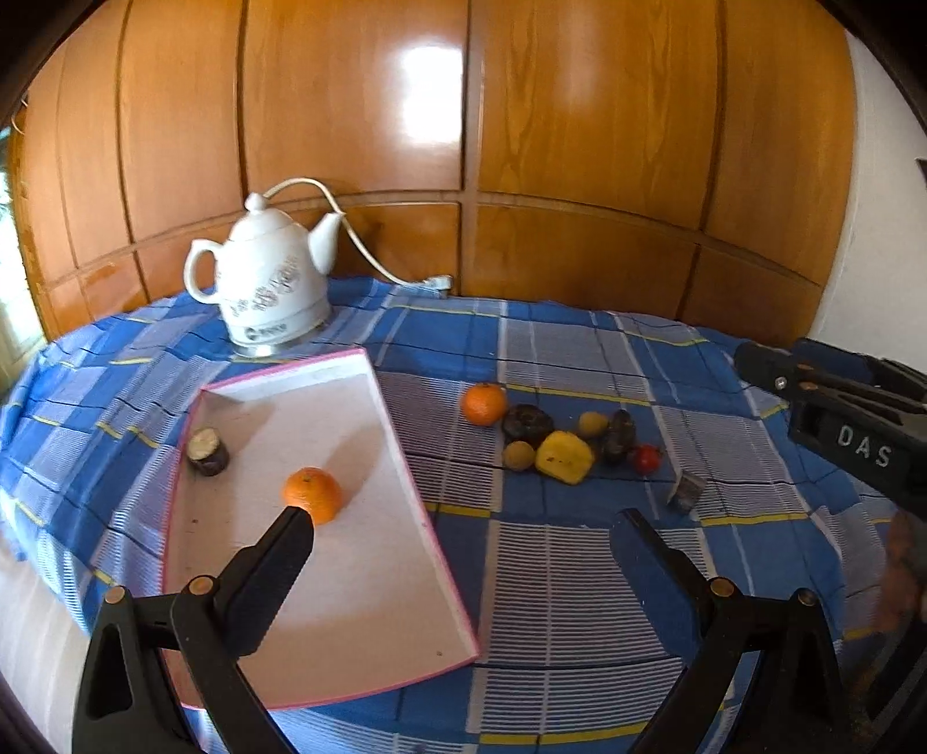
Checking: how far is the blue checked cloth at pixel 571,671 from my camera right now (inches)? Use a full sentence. The blue checked cloth at pixel 571,671 is at a depth of 6.2 inches.
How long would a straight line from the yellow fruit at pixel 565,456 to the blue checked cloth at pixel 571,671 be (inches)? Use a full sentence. The 3D distance between the yellow fruit at pixel 565,456 and the blue checked cloth at pixel 571,671 comes to 6.4 inches.
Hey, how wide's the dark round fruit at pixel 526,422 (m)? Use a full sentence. In reality, the dark round fruit at pixel 526,422 is 0.044 meters wide.
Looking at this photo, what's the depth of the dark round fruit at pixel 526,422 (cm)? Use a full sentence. The estimated depth of the dark round fruit at pixel 526,422 from the camera is 29.6 centimeters.
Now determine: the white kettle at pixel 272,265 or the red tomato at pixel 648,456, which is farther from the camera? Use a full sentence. Out of the white kettle at pixel 272,265 and the red tomato at pixel 648,456, the one further from the camera is the white kettle.
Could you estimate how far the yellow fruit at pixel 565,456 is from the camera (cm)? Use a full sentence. Looking through the camera, the yellow fruit at pixel 565,456 is about 27.3 centimeters away.
